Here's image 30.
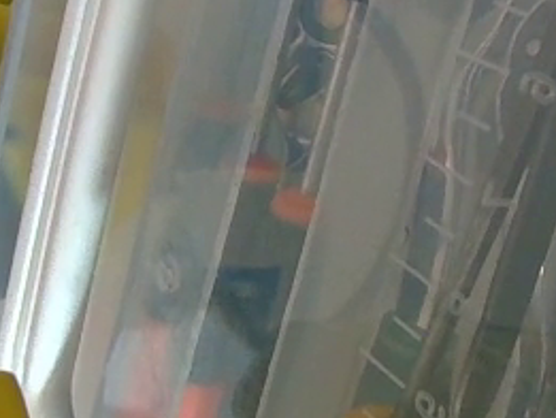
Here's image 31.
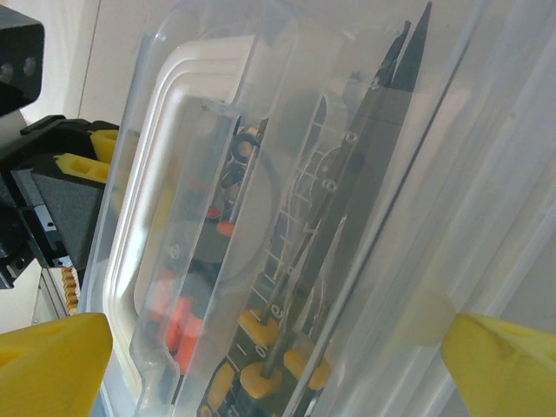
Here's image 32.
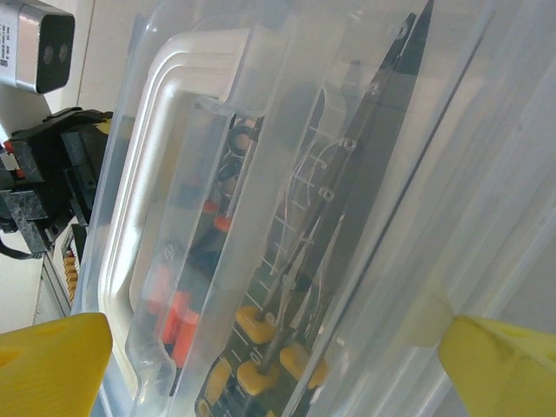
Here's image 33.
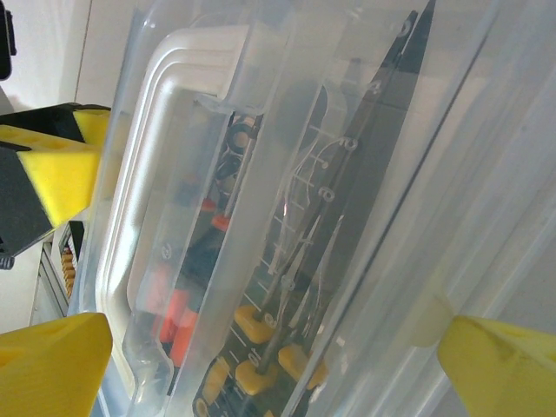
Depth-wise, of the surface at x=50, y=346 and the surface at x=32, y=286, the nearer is the surface at x=50, y=346.
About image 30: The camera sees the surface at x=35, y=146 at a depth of 177 millimeters.
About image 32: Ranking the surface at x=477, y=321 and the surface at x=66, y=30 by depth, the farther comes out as the surface at x=66, y=30.
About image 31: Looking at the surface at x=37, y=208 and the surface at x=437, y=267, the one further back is the surface at x=37, y=208.
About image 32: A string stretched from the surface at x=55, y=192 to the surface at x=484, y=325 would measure 224 millimeters.
